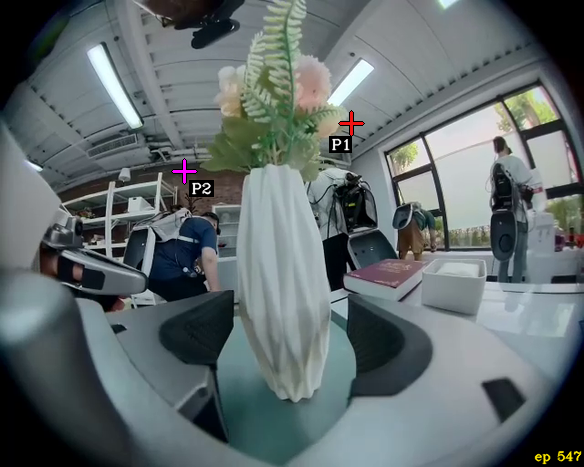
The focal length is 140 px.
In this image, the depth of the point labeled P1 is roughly 2.08 metres.
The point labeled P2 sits 2.19 metres from the camera.
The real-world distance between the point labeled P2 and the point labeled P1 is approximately 3.33 metres.
